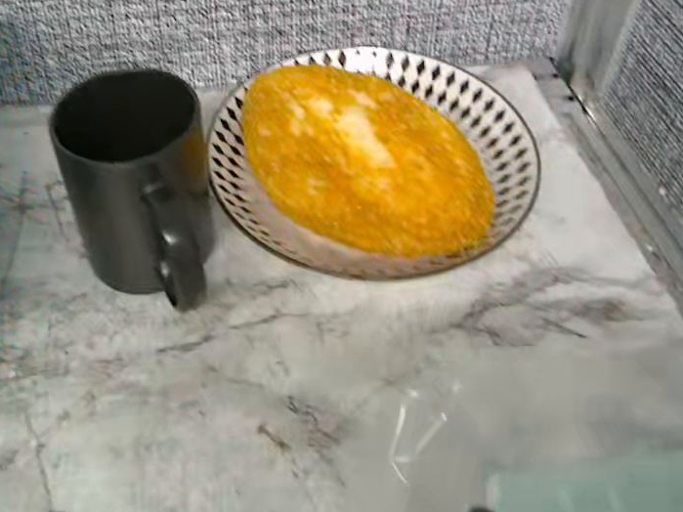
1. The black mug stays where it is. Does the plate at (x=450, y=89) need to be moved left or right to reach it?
left
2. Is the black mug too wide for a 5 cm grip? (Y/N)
Y
